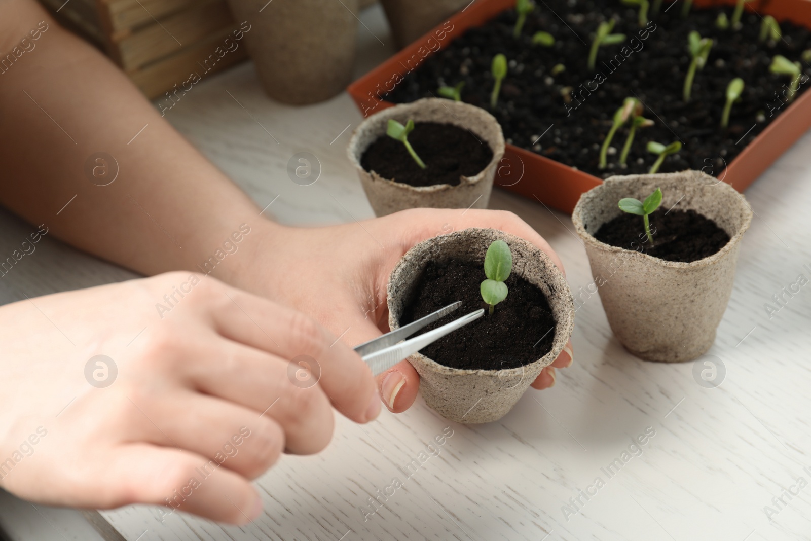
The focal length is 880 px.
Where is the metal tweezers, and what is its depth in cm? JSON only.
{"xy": [401, 350], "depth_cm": 31.3}
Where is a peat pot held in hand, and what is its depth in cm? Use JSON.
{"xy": [488, 340], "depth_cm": 35.9}
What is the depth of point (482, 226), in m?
0.39
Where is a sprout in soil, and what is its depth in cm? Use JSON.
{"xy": [496, 273], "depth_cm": 36.2}
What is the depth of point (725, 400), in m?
0.40
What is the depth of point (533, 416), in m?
0.40
